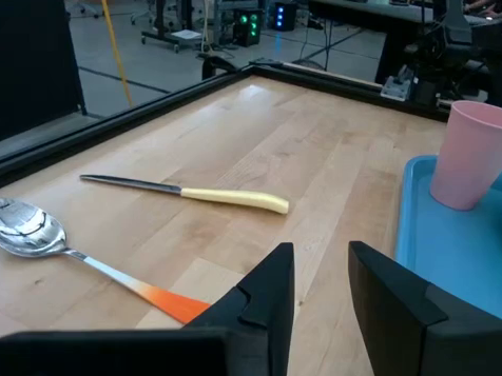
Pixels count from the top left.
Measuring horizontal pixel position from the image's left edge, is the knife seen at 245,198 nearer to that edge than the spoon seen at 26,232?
no
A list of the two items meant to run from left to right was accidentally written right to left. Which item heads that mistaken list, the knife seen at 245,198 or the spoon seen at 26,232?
the knife
